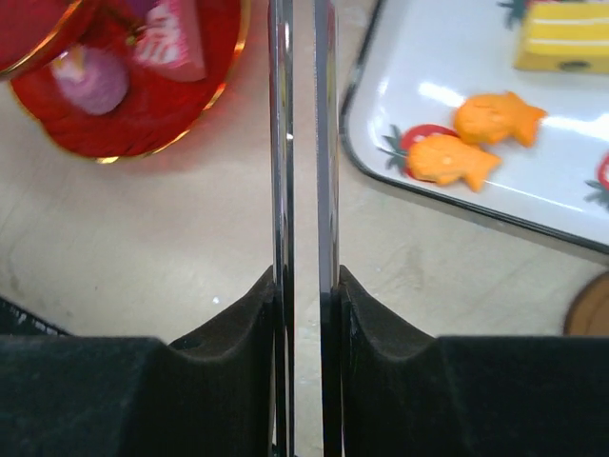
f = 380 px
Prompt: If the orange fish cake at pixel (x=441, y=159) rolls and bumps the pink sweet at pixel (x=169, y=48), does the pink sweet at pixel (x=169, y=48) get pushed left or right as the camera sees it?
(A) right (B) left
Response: B

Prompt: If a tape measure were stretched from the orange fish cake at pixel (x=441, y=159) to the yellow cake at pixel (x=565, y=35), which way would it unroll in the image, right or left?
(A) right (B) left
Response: A

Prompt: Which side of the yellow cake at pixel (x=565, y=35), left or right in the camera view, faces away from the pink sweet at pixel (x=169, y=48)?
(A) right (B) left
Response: A

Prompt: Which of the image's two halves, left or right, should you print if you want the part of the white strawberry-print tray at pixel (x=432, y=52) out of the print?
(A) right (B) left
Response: B

